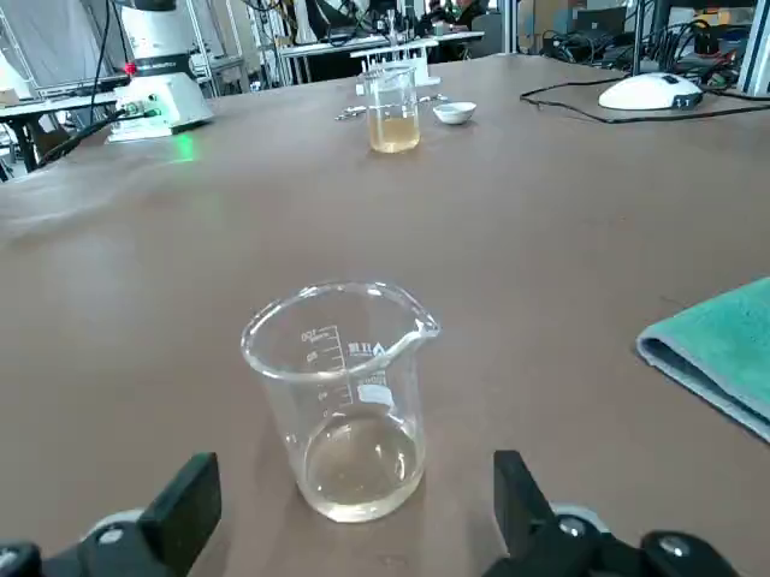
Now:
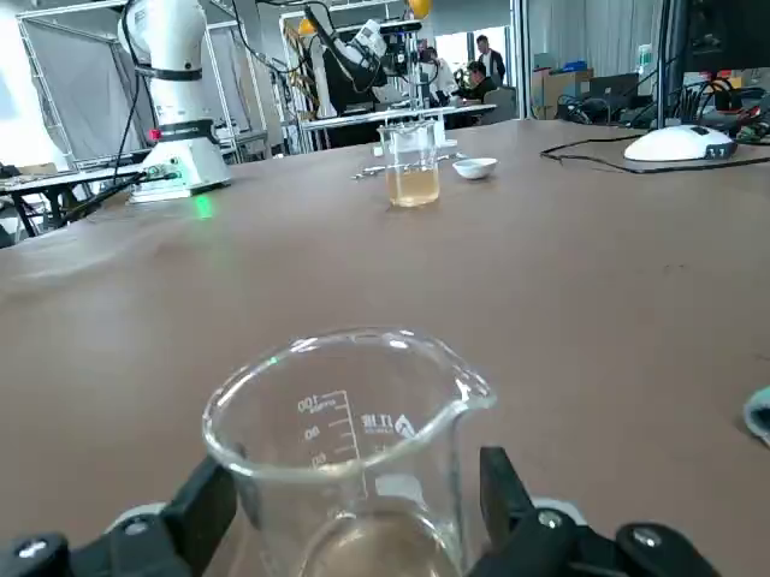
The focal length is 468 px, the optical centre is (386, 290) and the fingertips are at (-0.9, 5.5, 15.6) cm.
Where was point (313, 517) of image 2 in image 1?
[314, 414]
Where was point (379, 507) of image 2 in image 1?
[361, 410]
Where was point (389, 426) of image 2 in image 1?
[368, 351]
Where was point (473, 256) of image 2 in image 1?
[447, 206]
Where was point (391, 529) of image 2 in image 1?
[371, 425]
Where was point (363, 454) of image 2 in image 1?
[348, 367]
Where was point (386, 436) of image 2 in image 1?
[366, 358]
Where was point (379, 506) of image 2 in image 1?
[361, 409]
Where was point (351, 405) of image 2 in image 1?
[340, 336]
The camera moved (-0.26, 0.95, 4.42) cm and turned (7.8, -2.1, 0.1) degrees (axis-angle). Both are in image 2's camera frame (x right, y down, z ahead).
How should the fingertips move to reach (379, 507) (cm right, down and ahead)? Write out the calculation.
In image 1: (361, 410)
Lens distortion: small
With the camera's turn undone = (361, 410) rotated by (-7.8, 2.1, -0.1) degrees = (378, 481)
Shift in y = 481 − 507 = -26 px
Pixels from centre = 481 − 290 = 191 px
Depth = (focal length × move down − pixels from centre × move ahead) ÷ shift = (468 × 0.95 − 191 × 4.42) ÷ (-26) = (444.6 − 844.22) ÷ (-26) = -399.62 ÷ (-26) = 15.4 cm
Right of the camera = (x − centre x) × depth ÷ focal length = (379 − 386) × 15.4 ÷ 468 = -0.2 cm
Down from the camera = (y − centre y) × depth ÷ focal length = (507 − 290) × 15.4 ÷ 468 = 7.1 cm
Offset = (right, down, depth) − fingertips = (-0.2, 7.1, 15.4) − (-0.9, 5.5, 15.6) = (0.7, 1.6, -0.2) cm
If I closed now, would that point be between the fingertips? maybe
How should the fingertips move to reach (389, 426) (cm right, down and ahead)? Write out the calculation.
In image 1: (368, 351)
Lens distortion: small
With the camera's turn undone = (368, 351) rotated by (-7.8, 2.1, -0.1) degrees = (385, 417)
Shift in y = 417 − 426 = -9 px, too small to triangulate
Estimated depth ≈ 13.7 cm
Right of the camera = (x − centre x) × depth ÷ focal length = (389 − 386) × 13.7 ÷ 468 = 0.1 cm
Down from the camera = (y − centre y) × depth ÷ focal length = (426 − 290) × 13.7 ÷ 468 = 4.0 cm
Offset = (right, down, depth) − fingertips = (0.1, 4.0, 13.7) − (-0.9, 5.5, 15.6) = (1.0, -1.5, -1.9) cm
If I closed now, would that point be between the fingertips? maybe
